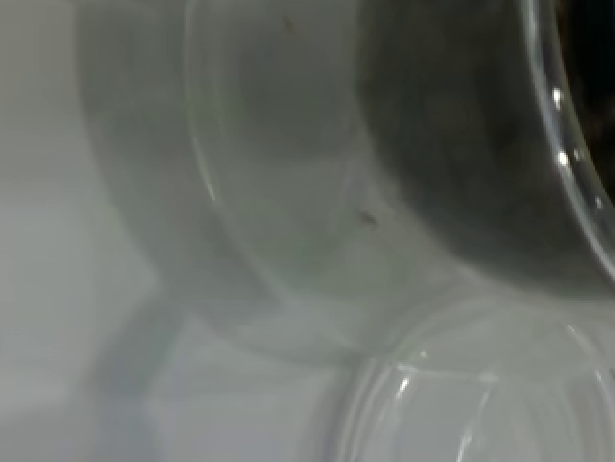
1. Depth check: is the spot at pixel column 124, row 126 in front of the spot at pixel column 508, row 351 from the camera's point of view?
yes
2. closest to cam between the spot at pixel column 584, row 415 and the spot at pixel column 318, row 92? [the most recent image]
the spot at pixel column 318, row 92
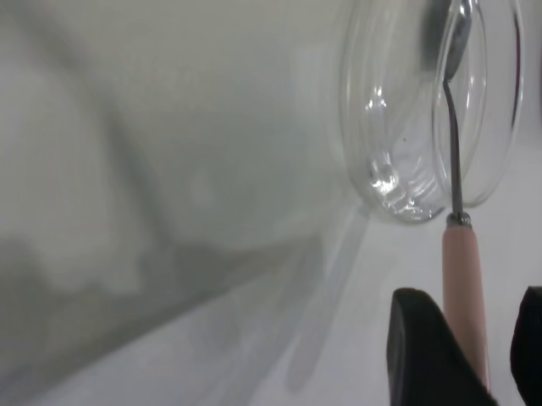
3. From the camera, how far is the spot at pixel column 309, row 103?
15.1cm
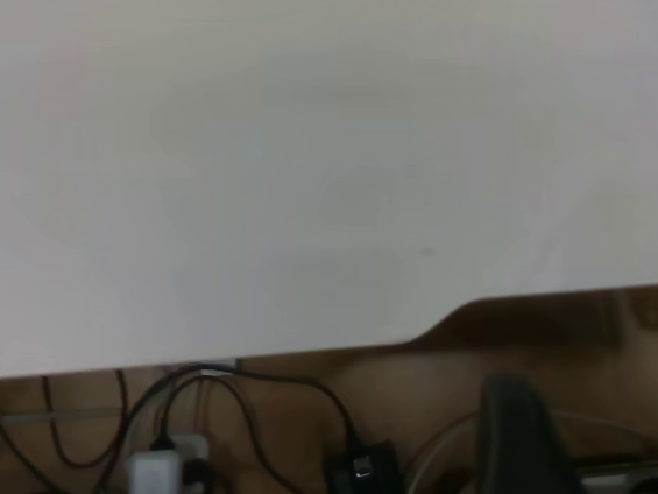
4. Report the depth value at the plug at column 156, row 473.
120.0cm
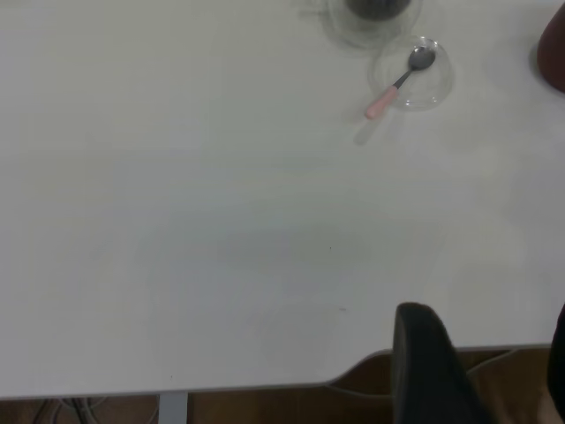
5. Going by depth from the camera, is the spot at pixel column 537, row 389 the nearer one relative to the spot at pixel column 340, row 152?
no
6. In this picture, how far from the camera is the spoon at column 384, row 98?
56.7cm
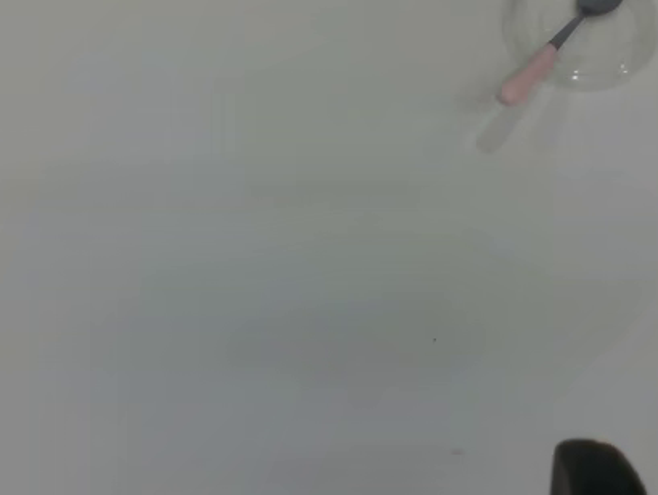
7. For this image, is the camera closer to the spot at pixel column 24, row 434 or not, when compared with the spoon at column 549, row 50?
yes
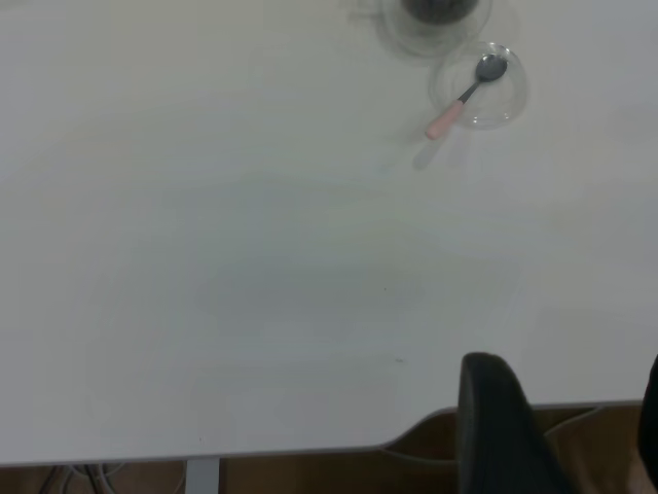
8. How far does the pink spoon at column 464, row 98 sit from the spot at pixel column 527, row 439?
51.9cm
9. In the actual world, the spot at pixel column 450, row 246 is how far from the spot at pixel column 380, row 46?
21.8cm
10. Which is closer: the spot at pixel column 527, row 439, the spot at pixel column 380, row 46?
the spot at pixel column 527, row 439
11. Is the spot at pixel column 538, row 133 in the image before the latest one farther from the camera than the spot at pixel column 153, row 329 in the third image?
yes
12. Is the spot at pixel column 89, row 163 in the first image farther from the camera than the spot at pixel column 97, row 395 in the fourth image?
no
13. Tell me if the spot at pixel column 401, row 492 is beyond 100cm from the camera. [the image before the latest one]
no
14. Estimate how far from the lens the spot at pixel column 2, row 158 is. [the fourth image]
54.1cm
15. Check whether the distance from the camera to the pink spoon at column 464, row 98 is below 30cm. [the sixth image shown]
no
